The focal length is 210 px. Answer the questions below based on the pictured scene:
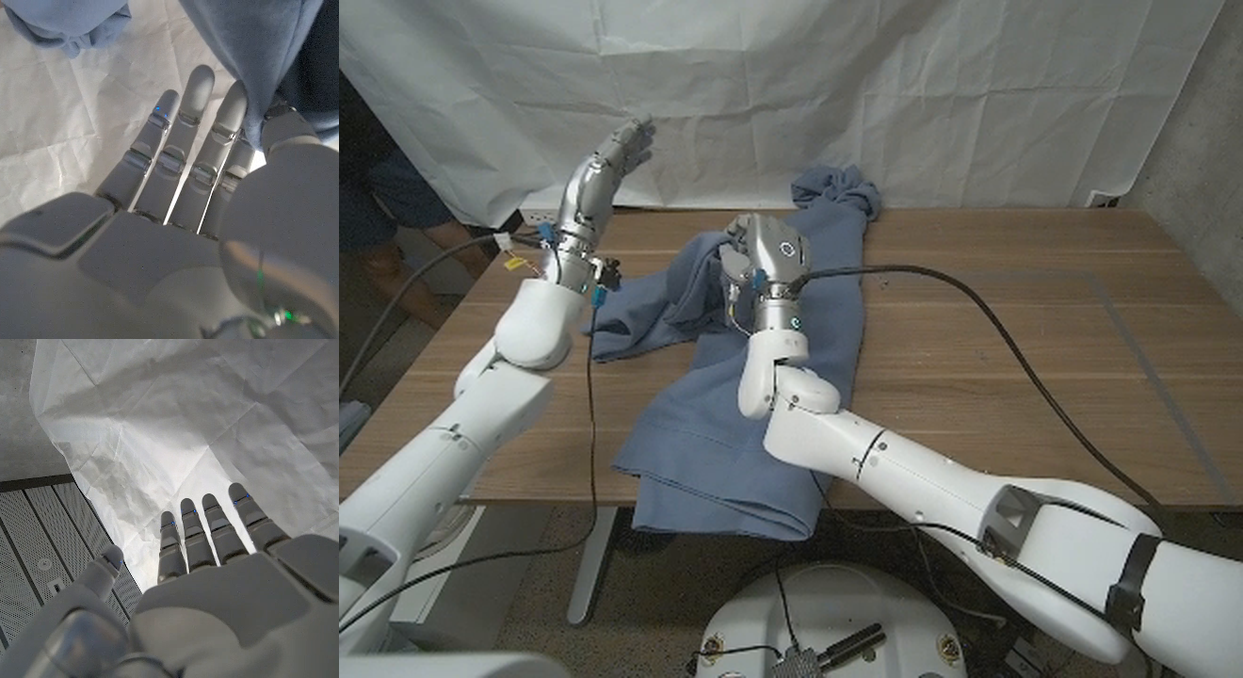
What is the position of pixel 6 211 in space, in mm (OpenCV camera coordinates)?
(-422, 103, 603)

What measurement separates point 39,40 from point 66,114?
0.16 metres

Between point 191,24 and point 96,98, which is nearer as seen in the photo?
point 191,24

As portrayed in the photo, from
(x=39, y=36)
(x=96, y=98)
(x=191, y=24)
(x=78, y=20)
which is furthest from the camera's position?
(x=96, y=98)

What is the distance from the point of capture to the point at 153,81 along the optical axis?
49.5cm

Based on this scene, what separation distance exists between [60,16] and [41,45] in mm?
99

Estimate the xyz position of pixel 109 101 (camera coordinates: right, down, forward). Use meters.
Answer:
(-0.138, -0.149, 0.524)

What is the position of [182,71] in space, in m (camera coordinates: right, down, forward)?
(0.032, -0.204, 0.483)

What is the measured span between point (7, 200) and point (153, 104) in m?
0.44

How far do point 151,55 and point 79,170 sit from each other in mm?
319

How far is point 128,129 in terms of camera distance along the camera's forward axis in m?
0.52

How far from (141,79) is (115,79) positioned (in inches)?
2.50

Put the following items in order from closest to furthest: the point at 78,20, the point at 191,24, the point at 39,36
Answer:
1. the point at 78,20
2. the point at 39,36
3. the point at 191,24

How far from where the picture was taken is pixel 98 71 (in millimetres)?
519

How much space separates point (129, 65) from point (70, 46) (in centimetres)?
11.6

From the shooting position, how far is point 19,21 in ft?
1.30

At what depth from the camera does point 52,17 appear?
33.7 centimetres

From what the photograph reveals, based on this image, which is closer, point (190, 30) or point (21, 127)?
point (190, 30)

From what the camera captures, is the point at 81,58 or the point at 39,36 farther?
the point at 81,58

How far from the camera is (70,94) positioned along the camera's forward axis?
527 mm

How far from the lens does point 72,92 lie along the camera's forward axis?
1.728 ft

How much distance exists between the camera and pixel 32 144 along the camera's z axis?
0.55 metres

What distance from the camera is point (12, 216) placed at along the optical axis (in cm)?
60.9
